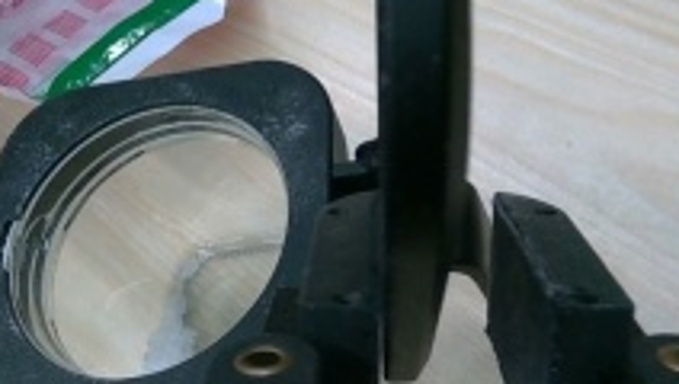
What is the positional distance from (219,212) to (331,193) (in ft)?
0.37

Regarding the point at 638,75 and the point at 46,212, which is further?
the point at 638,75

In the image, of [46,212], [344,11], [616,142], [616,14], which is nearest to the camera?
[46,212]

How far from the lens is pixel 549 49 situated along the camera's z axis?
23.0cm

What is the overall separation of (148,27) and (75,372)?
12.9 centimetres

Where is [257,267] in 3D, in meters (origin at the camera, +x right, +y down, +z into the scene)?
(-0.025, 0.023, 0.218)

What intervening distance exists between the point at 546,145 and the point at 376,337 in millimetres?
159

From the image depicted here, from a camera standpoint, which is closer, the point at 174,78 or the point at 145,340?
the point at 174,78

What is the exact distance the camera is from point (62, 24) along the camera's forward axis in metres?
0.23

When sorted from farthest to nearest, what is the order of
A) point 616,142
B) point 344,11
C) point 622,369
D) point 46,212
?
point 344,11 > point 616,142 > point 46,212 > point 622,369

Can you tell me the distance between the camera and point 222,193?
23.4cm

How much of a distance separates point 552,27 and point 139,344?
0.17 metres

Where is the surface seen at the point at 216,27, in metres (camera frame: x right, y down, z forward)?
(-0.047, -0.063, 0.270)

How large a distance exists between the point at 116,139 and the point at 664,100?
16.1 centimetres

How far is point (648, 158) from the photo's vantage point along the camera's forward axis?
0.671 ft

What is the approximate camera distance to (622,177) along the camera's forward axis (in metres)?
0.20

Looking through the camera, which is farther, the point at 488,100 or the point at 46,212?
the point at 488,100

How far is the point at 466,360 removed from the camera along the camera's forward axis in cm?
19.0

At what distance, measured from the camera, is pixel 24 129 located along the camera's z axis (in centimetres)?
15.3

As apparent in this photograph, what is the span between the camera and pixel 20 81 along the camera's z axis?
221mm

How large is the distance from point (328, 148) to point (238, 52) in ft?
0.46

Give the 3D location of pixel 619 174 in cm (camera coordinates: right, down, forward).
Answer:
(8.4, -0.5, 20.4)

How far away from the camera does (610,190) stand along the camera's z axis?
202 mm
